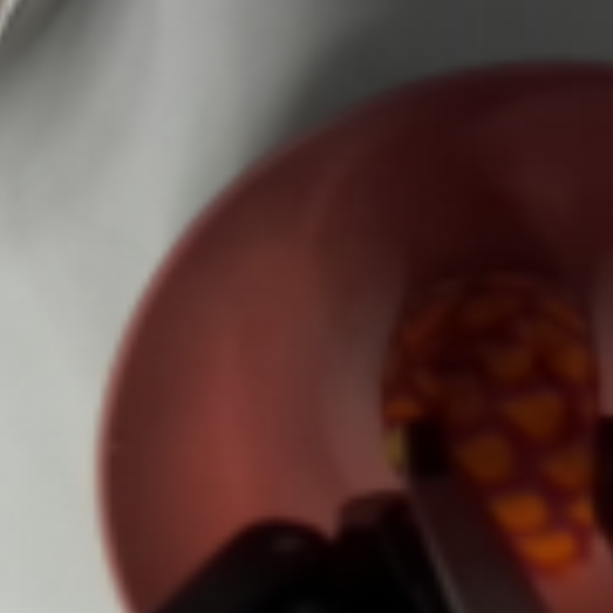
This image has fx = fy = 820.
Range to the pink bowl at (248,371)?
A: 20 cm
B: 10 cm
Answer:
A
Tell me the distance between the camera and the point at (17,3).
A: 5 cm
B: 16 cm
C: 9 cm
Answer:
B
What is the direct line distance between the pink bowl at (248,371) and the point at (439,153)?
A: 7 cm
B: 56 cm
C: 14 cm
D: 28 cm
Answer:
A
